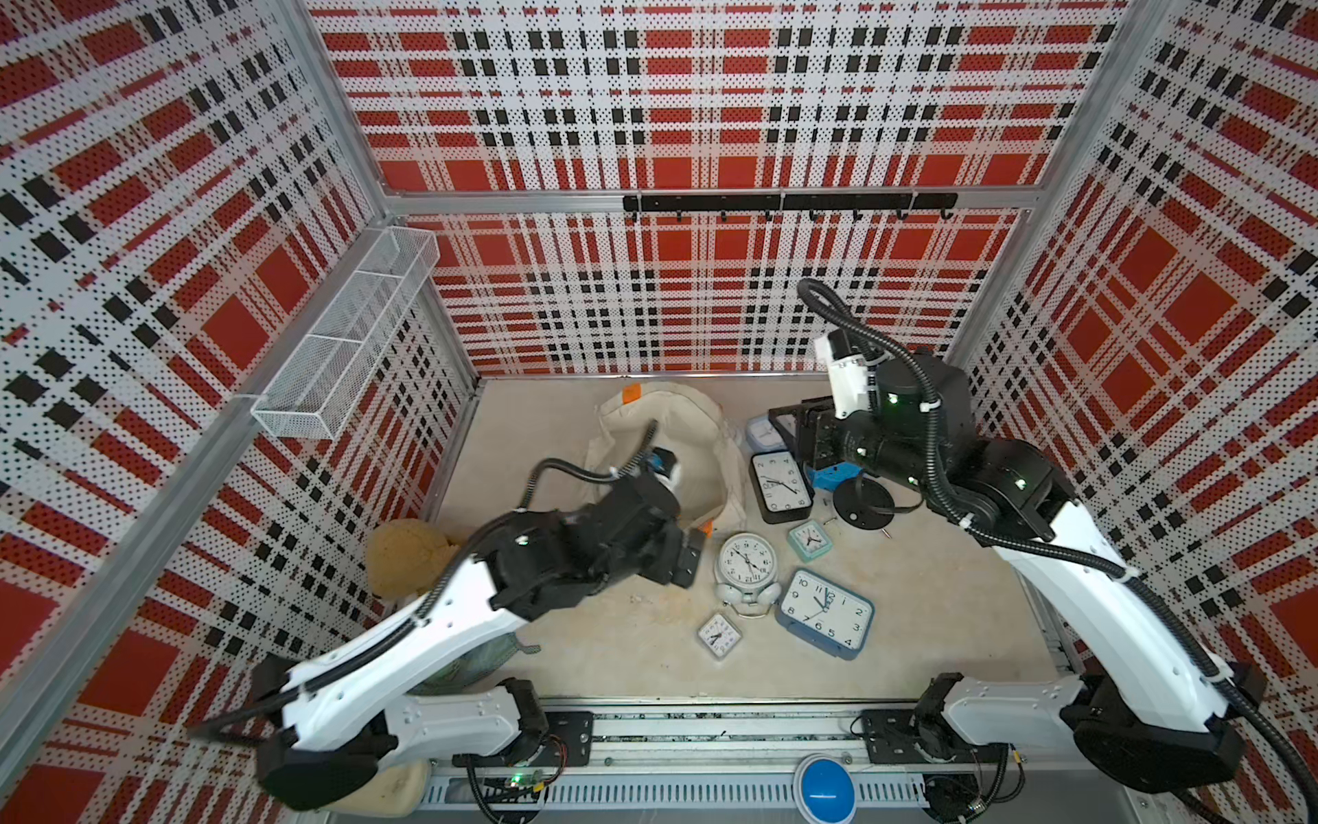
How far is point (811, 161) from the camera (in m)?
0.88
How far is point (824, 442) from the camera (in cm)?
52.6
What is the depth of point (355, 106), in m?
0.81
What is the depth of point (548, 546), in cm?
43.0
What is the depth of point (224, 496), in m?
0.61
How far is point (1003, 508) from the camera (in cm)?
38.9
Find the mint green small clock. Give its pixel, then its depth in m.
(810, 540), 0.932 m
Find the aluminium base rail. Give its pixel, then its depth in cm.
(651, 757), 73.6 cm
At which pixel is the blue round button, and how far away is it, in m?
(823, 783), 0.686 m
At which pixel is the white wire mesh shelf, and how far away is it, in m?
(314, 394), 0.694 m
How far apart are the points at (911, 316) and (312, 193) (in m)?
1.15
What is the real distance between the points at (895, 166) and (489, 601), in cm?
93.0
